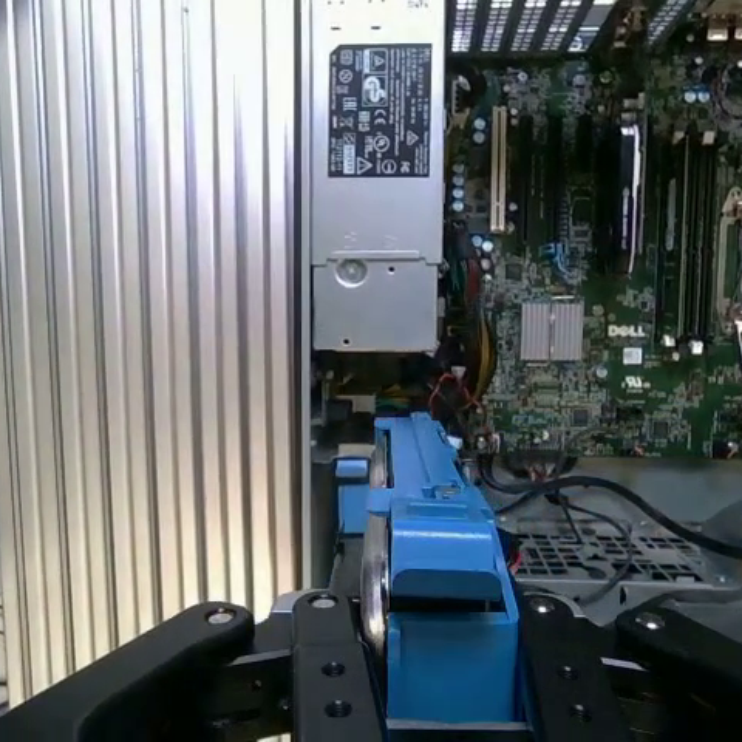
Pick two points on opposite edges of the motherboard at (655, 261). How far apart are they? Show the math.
Real span ~ 28.7 cm
Edge pixels: (655, 57), (655, 455)
Span in pixels = 455 - 57 = 398 px
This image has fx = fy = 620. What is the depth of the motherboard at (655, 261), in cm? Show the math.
Distance = focal length * real span / span in pixels = 620 * 28.7 / 398 = 44.7 cm
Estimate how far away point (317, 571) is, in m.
0.337
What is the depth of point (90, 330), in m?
0.504
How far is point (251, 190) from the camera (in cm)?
48.3
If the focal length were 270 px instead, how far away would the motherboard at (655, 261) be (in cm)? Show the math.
Distance = focal length * real span / span in pixels = 270 * 28.7 / 398 = 19.5 cm
